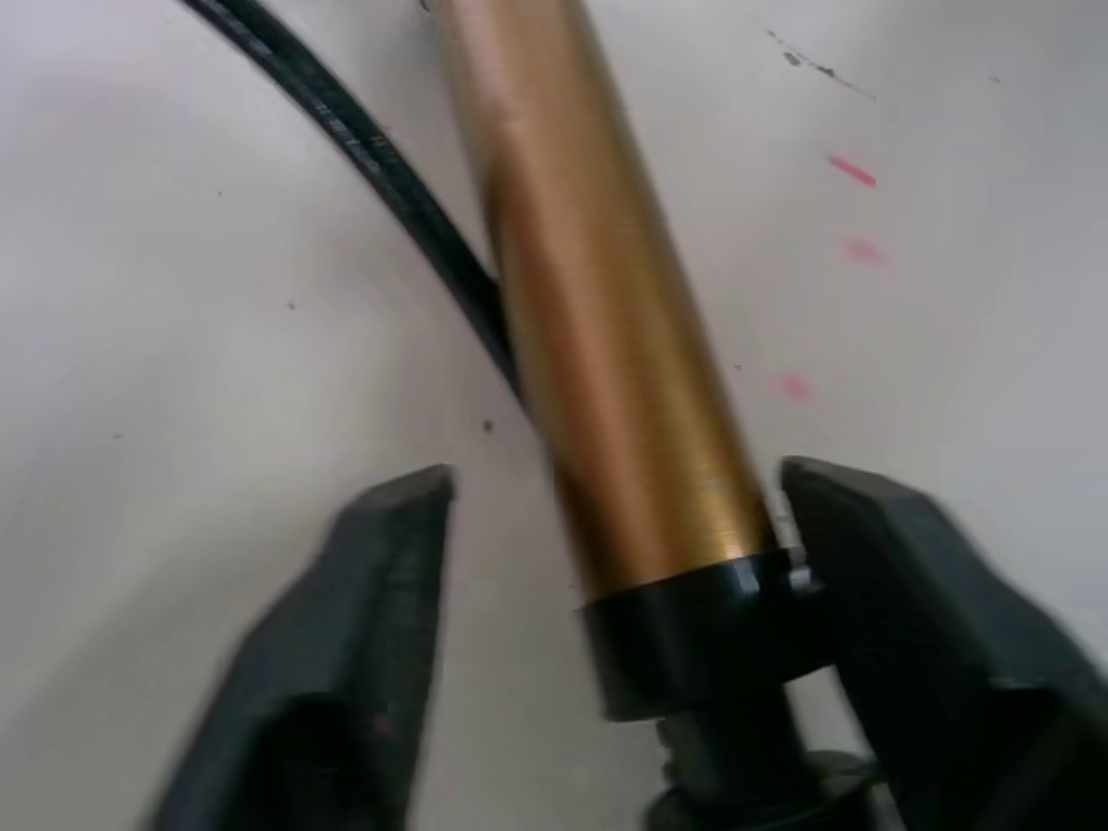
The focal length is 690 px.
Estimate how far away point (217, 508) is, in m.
0.116
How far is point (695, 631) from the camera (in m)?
0.080
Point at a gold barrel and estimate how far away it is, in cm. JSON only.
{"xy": [660, 492], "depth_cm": 8.5}
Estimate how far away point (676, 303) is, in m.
0.095
